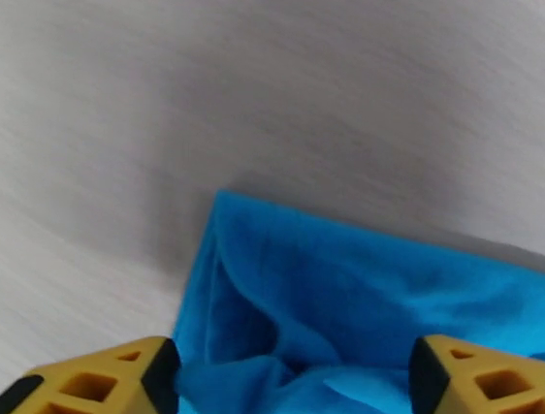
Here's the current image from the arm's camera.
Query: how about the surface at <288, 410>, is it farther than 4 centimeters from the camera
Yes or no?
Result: Yes
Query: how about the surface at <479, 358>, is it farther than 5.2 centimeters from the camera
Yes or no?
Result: Yes
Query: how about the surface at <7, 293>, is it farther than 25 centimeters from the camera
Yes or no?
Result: No
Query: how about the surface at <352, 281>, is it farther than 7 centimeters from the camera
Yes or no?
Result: Yes
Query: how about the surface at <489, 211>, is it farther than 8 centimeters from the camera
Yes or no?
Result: Yes
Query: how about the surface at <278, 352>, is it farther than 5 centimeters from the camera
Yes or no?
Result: Yes
